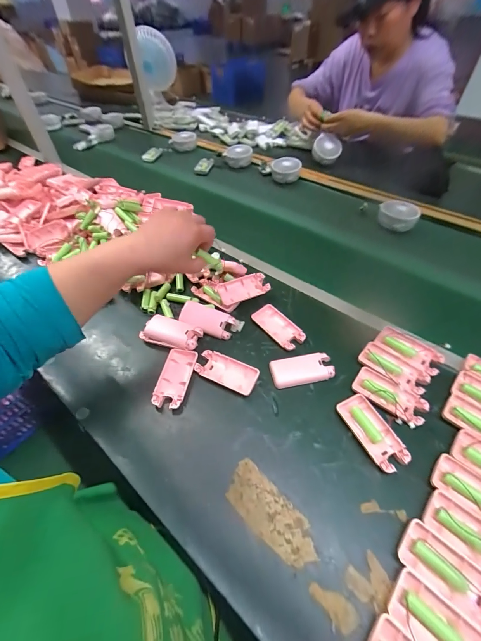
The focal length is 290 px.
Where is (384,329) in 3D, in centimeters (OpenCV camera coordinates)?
(23.6, 1.5, 47.2)

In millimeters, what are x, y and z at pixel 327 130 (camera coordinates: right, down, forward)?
(268, -583, 870)

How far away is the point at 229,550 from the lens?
31.7 centimetres

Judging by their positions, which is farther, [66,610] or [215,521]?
[215,521]

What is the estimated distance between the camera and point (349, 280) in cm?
66.7

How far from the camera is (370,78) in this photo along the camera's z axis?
906 mm

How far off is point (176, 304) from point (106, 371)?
168 mm

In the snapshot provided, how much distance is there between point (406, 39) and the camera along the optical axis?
0.799 meters

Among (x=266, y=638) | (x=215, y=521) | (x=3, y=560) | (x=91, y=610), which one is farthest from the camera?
(x=215, y=521)

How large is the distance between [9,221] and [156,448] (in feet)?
2.160

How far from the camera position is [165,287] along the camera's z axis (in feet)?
1.834

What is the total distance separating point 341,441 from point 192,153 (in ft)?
3.493

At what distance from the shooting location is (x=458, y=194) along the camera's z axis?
0.912 meters

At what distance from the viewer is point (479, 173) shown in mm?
868

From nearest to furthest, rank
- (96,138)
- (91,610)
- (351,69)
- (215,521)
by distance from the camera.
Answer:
(91,610), (215,521), (351,69), (96,138)

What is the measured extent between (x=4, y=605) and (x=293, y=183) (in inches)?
36.68

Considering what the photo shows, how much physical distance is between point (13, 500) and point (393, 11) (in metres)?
1.251

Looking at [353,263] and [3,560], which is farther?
[353,263]

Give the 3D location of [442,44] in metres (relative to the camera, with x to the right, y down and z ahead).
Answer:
(0.552, -0.758, 0.776)

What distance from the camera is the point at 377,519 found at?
1.085ft

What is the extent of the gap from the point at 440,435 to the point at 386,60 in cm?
106.0

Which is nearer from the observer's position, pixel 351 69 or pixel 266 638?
pixel 266 638

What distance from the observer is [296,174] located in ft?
2.725
